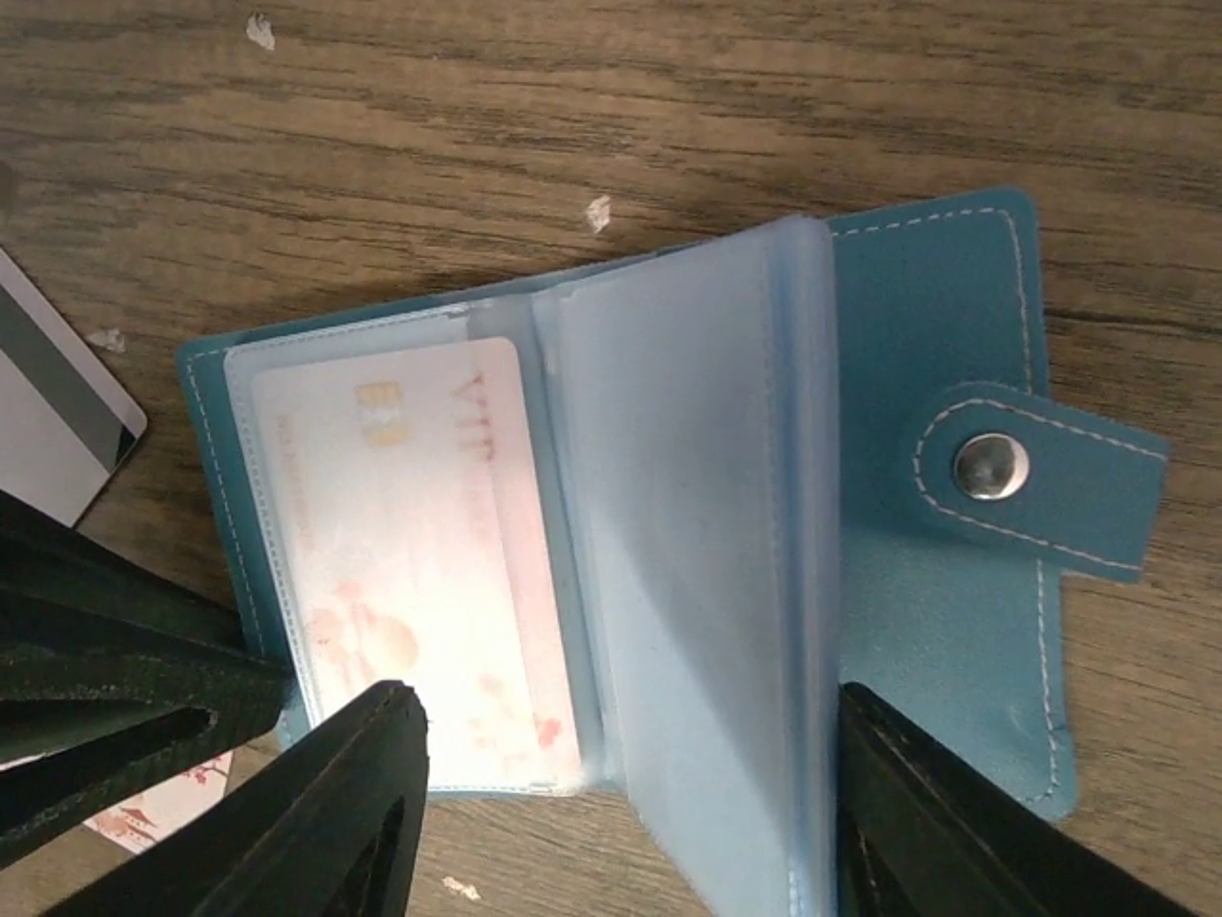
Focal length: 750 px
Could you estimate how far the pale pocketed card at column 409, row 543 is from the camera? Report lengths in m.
0.140 metres

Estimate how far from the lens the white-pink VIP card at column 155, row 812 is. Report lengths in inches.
7.5 inches

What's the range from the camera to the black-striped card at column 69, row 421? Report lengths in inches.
6.8 inches

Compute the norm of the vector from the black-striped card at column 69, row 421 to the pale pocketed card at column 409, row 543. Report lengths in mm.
97 millimetres

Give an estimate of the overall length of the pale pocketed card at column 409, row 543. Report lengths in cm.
8.6 centimetres

